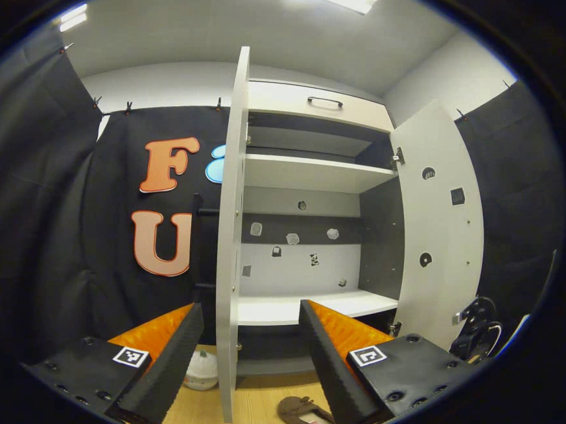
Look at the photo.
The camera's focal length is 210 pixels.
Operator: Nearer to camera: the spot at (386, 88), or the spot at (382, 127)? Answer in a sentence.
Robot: In the depth comparison of the spot at (386, 88) and the spot at (382, 127), the closer one is the spot at (382, 127).
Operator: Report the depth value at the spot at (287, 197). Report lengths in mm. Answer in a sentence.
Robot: The estimated depth of the spot at (287, 197) from the camera is 790 mm.
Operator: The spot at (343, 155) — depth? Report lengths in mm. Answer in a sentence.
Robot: The camera sees the spot at (343, 155) at a depth of 859 mm.
